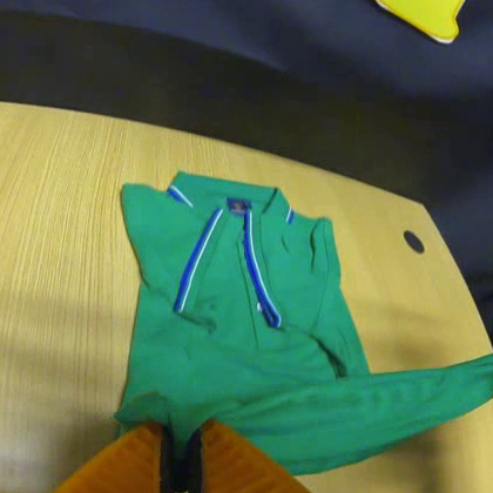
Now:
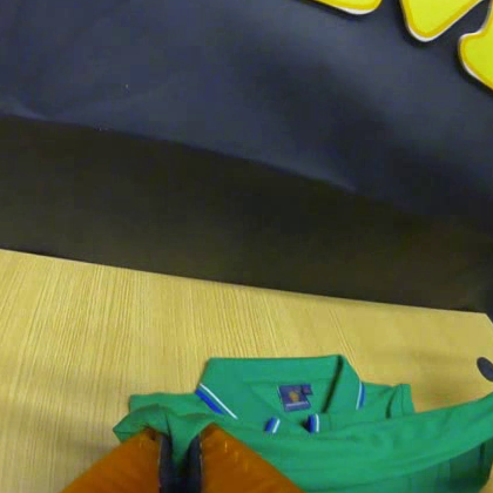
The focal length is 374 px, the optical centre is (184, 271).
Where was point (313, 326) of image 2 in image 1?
[260, 170]
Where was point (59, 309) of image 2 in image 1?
[75, 143]
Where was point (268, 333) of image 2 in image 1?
[222, 170]
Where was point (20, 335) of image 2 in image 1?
[48, 157]
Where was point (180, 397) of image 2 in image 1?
[156, 195]
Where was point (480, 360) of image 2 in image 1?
[407, 233]
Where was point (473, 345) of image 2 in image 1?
[403, 221]
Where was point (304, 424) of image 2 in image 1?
[242, 224]
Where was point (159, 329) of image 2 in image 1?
[144, 158]
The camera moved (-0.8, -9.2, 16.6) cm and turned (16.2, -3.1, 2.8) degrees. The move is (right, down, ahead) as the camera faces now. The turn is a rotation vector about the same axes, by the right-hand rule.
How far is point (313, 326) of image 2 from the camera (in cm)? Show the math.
In image 1: (260, 170)
Lens distortion: too large to triangulate
Estimated depth ≈ 40.3 cm
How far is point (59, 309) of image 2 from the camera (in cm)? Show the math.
In image 1: (75, 143)
Lens distortion: too large to triangulate
Estimated depth ≈ 34.0 cm
